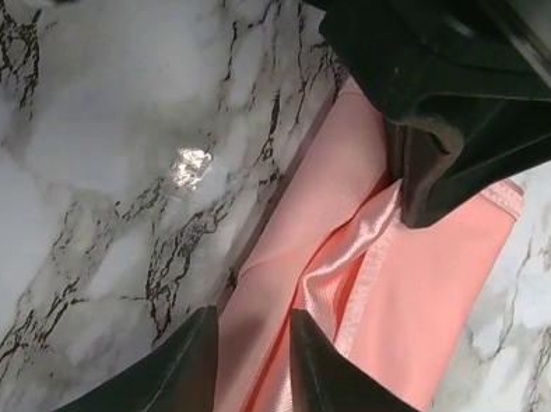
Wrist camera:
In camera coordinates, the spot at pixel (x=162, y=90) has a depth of 5.9 inches.
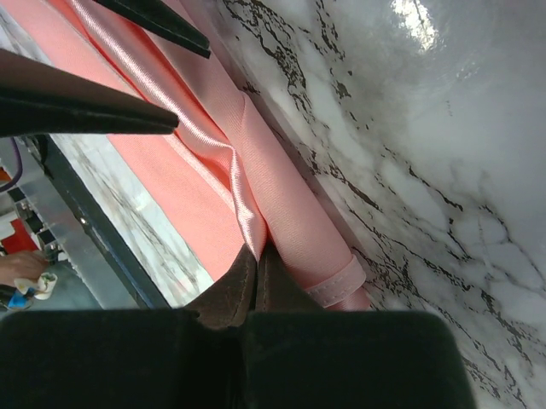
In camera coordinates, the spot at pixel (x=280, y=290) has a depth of 3.6 inches.
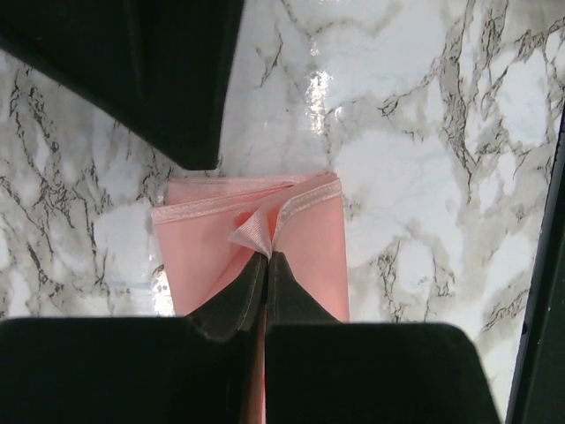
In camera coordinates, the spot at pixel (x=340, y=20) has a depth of 7.2 inches.
